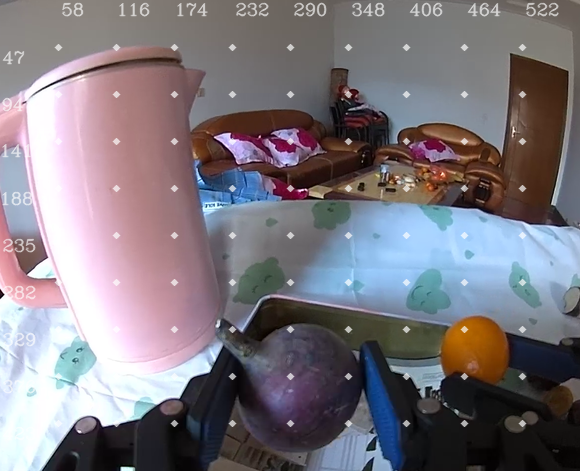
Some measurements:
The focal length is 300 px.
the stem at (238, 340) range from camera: 10.0 cm
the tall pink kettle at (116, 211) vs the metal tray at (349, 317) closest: the tall pink kettle
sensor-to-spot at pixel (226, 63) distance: 263.6 cm
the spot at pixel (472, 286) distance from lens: 29.1 cm
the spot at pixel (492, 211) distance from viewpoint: 267.0 cm
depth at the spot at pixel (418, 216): 33.5 cm
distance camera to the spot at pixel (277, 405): 8.4 cm
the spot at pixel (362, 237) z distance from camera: 32.4 cm
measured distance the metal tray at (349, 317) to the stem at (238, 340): 12.3 cm
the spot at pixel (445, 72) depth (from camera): 326.6 cm
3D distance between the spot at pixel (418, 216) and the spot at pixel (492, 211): 307.4 cm
